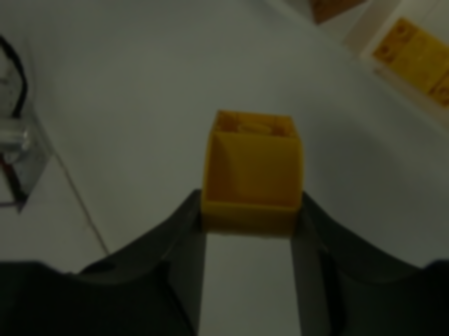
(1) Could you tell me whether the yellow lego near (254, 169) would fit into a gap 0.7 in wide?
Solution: no
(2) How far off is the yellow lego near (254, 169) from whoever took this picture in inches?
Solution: 4.7
